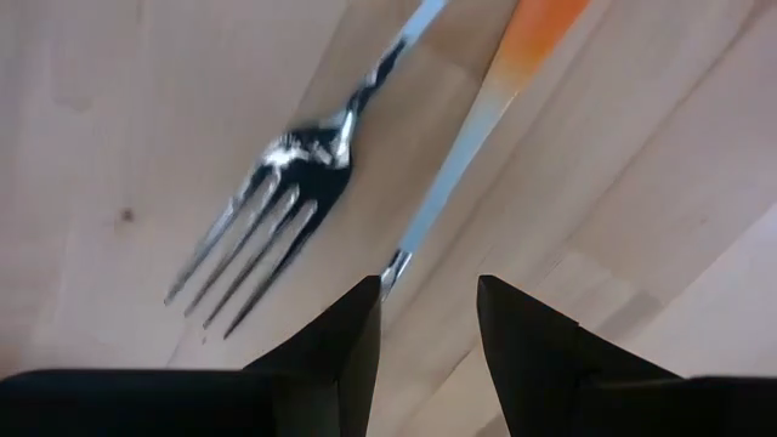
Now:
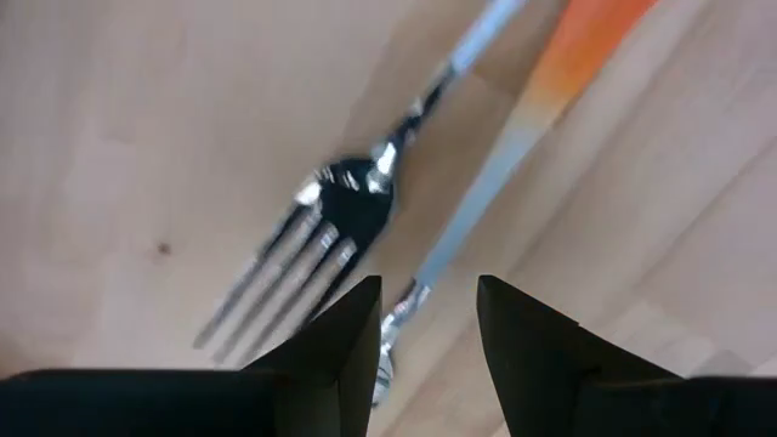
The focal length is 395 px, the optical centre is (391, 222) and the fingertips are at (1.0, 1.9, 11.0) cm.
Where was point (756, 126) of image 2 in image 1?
[668, 91]
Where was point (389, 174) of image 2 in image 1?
[348, 138]
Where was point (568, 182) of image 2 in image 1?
[511, 145]
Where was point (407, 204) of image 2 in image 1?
[365, 166]
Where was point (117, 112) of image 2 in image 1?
[74, 74]
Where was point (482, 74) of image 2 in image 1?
[431, 44]
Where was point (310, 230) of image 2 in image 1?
[275, 188]
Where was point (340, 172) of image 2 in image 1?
[301, 136]
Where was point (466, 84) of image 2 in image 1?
[416, 54]
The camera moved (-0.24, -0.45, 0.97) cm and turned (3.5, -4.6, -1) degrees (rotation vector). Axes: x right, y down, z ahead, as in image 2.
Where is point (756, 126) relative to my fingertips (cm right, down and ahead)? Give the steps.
In image 1: (668, 91)
Lens distortion: small
With the camera's turn undone = (668, 91) rotated by (-3.5, 4.6, 1) degrees = (715, 115)
Disparity in x = 715 - 756 = -41 px
Pixels from centre = 715 - 391 = 324 px
Depth = (focal length · move right - pixels from centre · move ahead) / disparity = (395 · (-0.24) - 324 · 0.97) / (-41) = (-94.8 - 314.28) / (-41) = -409.08 / (-41) = 10.0 cm
Right of the camera ≈ 9.4 cm
Down from the camera ≈ -2.5 cm
Offset = (right, down, depth) - fingertips = (9.4, -2.5, 10.0) - (1.0, 1.9, 11.0) = (8.4, -4.4, -1.0) cm
Is that point where the fingertips would close? no
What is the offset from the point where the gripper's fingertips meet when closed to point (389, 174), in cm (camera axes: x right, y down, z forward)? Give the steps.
In image 1: (348, 138)
Lens distortion: small
With the camera's turn undone = (348, 138) rotated by (-3.5, 4.6, 1) degrees = (381, 163)
Disparity in y = 163 - 174 = -11 px
Pixels from centre = 163 - 222 = -59 px
Depth = (focal length · move down - pixels from centre · move ahead) / disparity = (395 · (-0.45) - (-59) · 0.97) / (-11) = (-177.75 - (-57.23)) / (-11) = -120.52 / (-11) = 11.0 cm
Right of the camera = (x - centre x) · depth / focal length = (389 - 391) · 11.0 / 395 = -0.1 cm
Down from the camera = (y - centre y) · depth / focal length = (174 - 222) · 11.0 / 395 = -1.3 cm
Offset = (right, down, depth) - fingertips = (-0.1, -1.3, 11.0) - (1.0, 1.9, 11.0) = (-1.1, -3.2, 0.0) cm
Is that point where the fingertips would close? no
